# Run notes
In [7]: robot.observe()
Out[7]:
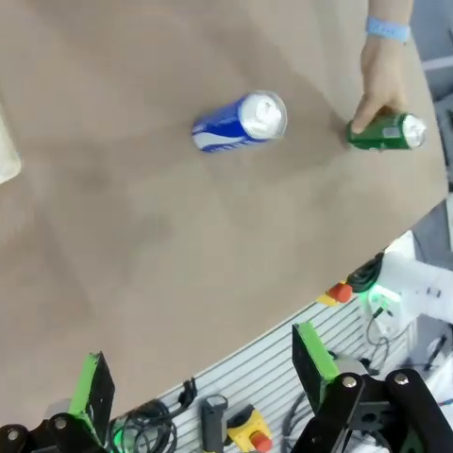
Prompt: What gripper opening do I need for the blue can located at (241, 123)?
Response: Around 44 millimeters

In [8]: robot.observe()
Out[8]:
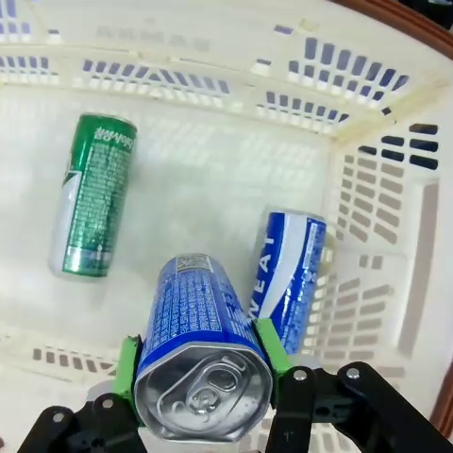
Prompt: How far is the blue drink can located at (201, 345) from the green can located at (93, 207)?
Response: Around 182 millimeters

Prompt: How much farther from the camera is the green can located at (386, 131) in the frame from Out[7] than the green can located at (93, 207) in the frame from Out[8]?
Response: 161 millimeters

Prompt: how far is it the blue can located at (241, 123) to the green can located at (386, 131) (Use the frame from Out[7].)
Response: Around 263 millimeters

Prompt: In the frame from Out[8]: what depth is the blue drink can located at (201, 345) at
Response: Around 100 millimeters

